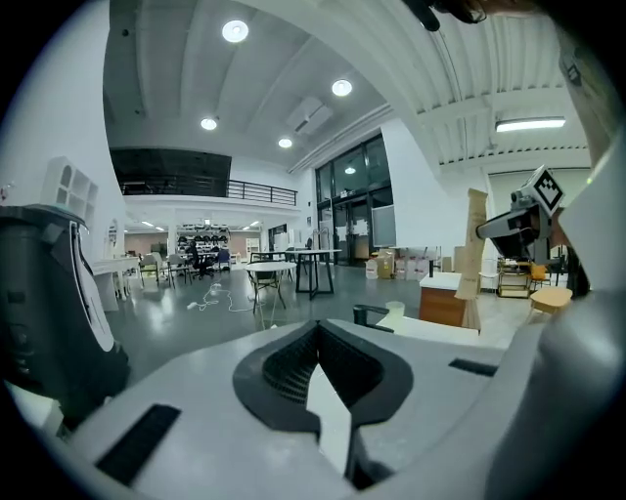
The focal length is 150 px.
**Question:** Work out how far the spot at pixel (403, 182) is from the camera's viewpoint. Tell me briefly.
**Answer:** 3.39 m.

**Question:** How far away does the spot at pixel (275, 143) sit from the point where this was shot? Tell me briefly.
**Answer:** About 6.00 m from the camera.

**Question:** So how far away from us is the spot at pixel (210, 275) in this picture? Answer in a sentence.
**Answer:** It's roughly 4.03 m from the lens.

**Question:** The spot at pixel (279, 268) — depth? Tell me briefly.
**Answer:** About 1.26 m from the camera.

**Question:** Camera-to-spot at pixel (298, 184) range? Tell me briefly.
**Answer:** About 7.10 m from the camera.

**Question:** So how far away from us is the spot at pixel (359, 193) in this picture? Tell me briefly.
**Answer:** Roughly 4.86 m.

